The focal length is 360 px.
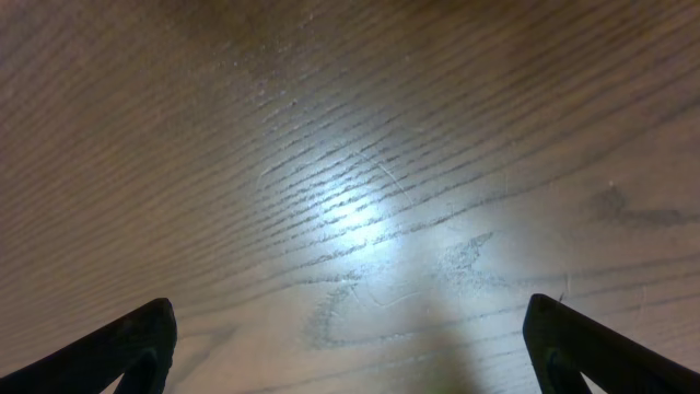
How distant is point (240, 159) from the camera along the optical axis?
6.49 inches

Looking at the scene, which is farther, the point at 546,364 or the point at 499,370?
the point at 499,370

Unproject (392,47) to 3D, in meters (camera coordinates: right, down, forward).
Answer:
(0.018, -0.058, 0.139)

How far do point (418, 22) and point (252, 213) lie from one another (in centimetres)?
11.5

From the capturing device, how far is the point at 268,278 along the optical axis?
0.197m

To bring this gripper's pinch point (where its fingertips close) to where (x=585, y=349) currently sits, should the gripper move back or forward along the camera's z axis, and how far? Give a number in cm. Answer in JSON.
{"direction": "back", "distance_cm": 2.3}

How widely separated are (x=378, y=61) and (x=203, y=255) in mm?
135

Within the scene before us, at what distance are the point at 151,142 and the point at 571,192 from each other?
19.5 cm

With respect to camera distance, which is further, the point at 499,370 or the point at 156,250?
the point at 499,370

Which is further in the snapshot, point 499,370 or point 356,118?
point 499,370

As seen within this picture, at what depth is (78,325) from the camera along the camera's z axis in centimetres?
22.6

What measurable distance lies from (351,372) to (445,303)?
0.083m

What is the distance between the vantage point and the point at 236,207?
0.177 metres

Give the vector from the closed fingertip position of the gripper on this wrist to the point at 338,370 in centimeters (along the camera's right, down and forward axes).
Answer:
(-0.5, 7.9, 13.6)

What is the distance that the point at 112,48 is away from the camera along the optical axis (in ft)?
0.477

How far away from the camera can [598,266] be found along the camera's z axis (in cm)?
18.0

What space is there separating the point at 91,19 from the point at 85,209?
96 mm

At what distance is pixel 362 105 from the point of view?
150 millimetres

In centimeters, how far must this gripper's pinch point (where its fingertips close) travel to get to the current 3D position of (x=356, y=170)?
8.3

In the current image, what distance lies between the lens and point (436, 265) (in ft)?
0.611

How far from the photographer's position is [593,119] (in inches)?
5.76

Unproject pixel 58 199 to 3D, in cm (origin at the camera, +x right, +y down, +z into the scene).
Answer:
(-14.9, 0.2, 18.2)

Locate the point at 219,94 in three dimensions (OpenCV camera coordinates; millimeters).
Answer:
(-55, -43, 151)

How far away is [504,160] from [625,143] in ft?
0.163

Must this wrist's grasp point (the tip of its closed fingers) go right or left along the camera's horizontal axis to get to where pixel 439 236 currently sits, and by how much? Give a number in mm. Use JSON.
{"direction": "right", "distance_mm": 46}

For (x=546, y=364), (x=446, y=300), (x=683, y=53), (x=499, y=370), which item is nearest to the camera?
(x=546, y=364)

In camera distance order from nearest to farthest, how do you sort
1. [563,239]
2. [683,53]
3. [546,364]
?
[546,364], [683,53], [563,239]
